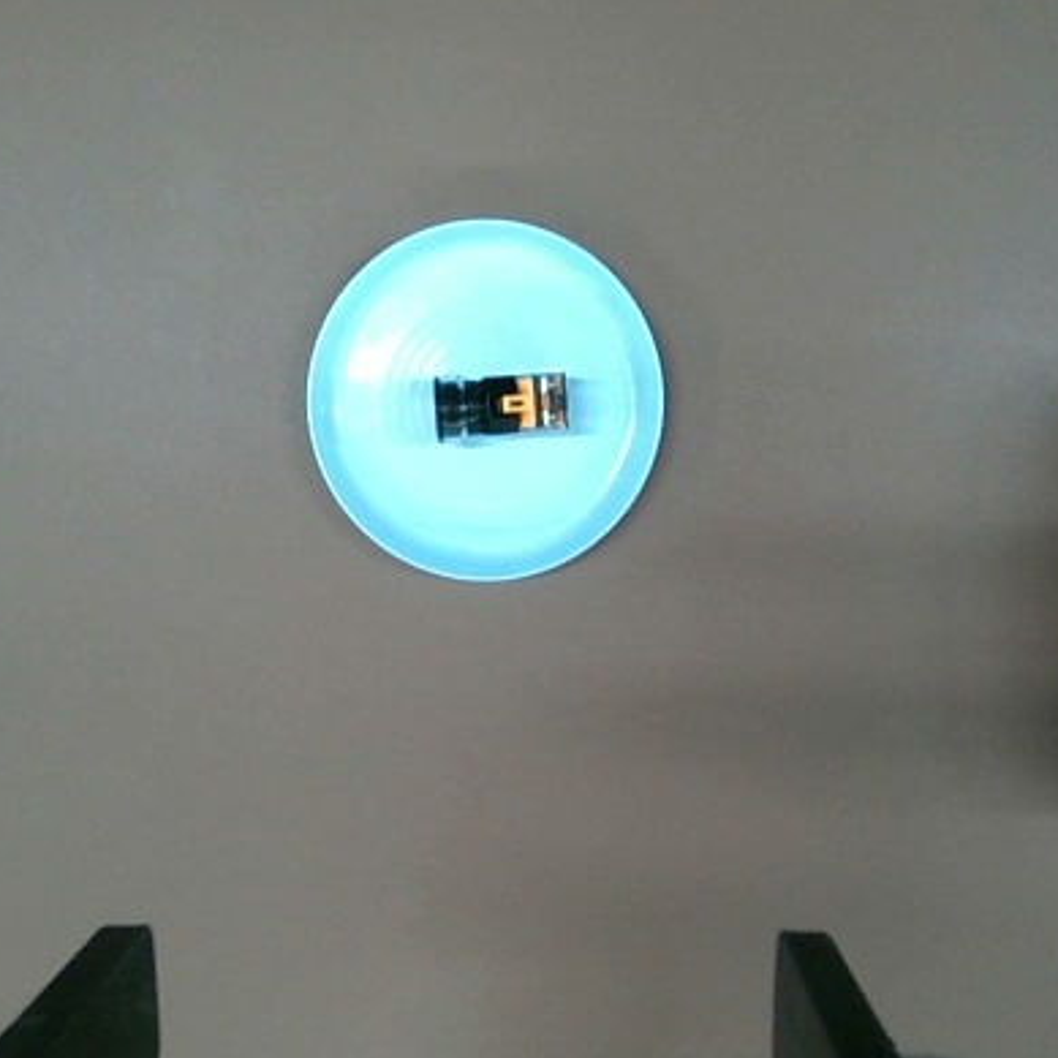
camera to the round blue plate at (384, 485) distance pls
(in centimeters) 57 centimeters
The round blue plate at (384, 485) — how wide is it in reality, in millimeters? 189 millimeters
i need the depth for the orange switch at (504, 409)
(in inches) 21 inches
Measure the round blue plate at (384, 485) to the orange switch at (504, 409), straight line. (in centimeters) 8 centimeters
